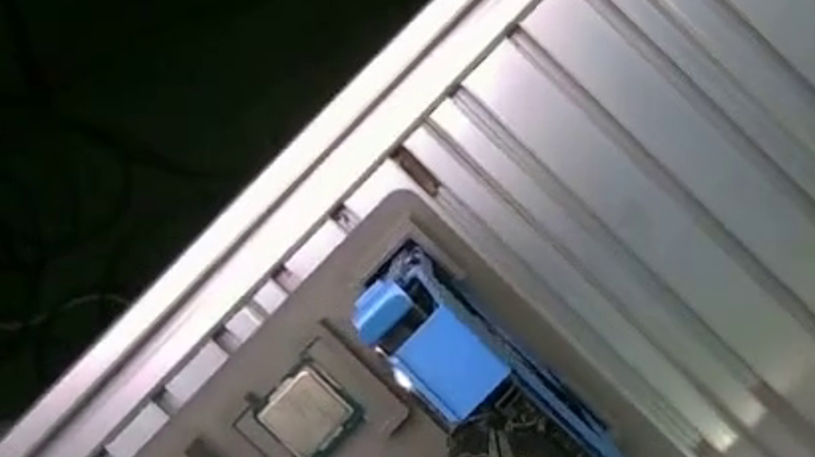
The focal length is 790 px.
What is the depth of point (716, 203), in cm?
37.7
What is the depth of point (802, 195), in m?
0.379
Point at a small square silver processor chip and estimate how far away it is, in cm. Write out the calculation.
Location: (307, 412)
Endpoints: (279, 439), (333, 386)
Span in the image = sqrt((333 - 279)^2 + (439 - 386)^2) = 76 px
Real span: about 3.4 cm
Distance from the camera = focal length * real span / span in the image = 790 * 3.4 / 76 = 35.3 cm
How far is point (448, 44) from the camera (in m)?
0.376
